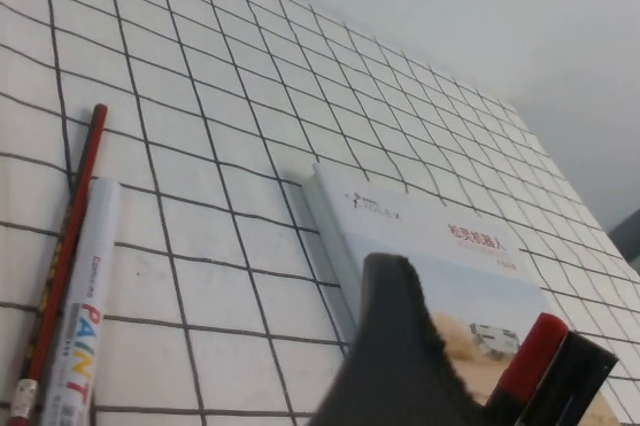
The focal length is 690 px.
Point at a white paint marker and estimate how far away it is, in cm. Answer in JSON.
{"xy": [76, 351], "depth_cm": 24.3}
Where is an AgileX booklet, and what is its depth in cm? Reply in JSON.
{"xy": [485, 302], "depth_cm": 45.0}
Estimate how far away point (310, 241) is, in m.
0.407
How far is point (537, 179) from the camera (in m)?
0.760
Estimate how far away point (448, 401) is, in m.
0.069
